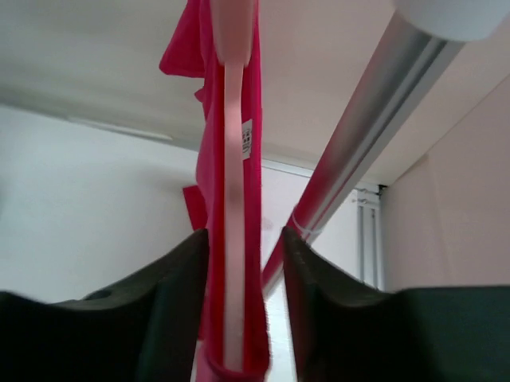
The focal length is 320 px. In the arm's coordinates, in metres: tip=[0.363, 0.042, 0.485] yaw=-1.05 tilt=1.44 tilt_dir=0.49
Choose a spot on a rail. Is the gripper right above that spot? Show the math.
Rail: at (358, 143)
Going straight down, the gripper lands at: (245, 235)
Gap right in the picture ~ 0.034 m
Gap up in the picture ~ 0.013 m
Picture right, in the arm's axes = (cos(yaw), sin(yaw)) = (cos(-1.05), sin(-1.05)) = (0.498, -0.867)
Picture up, in the arm's axes = (-sin(yaw), cos(yaw)) = (0.867, 0.498)
Move = gap right * picture right + gap up * picture up = 0.034 * (0.498, -0.867) + 0.013 * (0.867, 0.498) = (0.028, -0.023) m
Goal = tip + move = (0.363, 0.042) + (0.028, -0.023) = (0.391, 0.019) m
Distance to move = sqrt(0.028**2 + (-0.023)**2) = 0.036 m
Lined up (within 0.02 m)? 0.036 >= 0.02, so no
